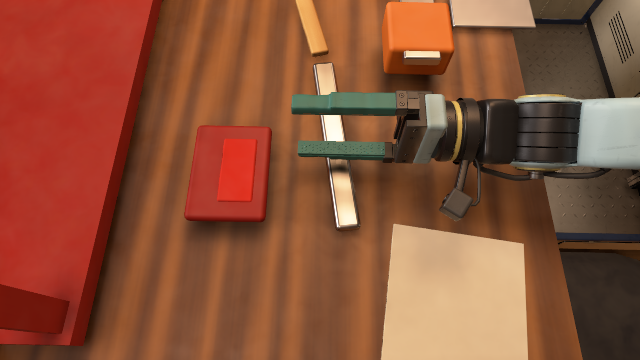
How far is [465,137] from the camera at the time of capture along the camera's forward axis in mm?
408

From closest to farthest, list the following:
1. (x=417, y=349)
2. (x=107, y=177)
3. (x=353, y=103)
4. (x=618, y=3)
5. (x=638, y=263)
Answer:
(x=353, y=103) < (x=417, y=349) < (x=107, y=177) < (x=638, y=263) < (x=618, y=3)

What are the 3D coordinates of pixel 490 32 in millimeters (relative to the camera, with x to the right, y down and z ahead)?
(248, -214, 607)

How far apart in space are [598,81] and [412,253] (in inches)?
47.64

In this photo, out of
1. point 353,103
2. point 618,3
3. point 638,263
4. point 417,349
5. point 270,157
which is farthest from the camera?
point 618,3

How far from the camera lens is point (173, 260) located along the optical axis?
469 millimetres

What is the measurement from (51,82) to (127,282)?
0.881 feet

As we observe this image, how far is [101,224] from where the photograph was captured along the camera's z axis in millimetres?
449

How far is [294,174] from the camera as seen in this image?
20.19 inches

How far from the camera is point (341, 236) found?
18.97 inches

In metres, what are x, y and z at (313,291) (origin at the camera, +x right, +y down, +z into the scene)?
(-0.007, 0.122, 0.457)

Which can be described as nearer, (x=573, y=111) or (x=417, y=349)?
(x=573, y=111)

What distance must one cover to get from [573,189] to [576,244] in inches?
5.99

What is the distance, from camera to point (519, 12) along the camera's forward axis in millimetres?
611

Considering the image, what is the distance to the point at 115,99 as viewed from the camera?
1.663 ft

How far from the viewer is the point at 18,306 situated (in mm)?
341

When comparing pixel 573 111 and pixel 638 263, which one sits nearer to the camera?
pixel 573 111

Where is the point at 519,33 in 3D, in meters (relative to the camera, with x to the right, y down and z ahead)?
(0.665, -0.488, 1.391)

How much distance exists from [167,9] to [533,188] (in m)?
0.56

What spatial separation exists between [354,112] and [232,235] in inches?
8.04

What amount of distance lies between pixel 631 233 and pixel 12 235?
1.34 m

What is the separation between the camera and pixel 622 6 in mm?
1226

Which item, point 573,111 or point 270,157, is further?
point 270,157
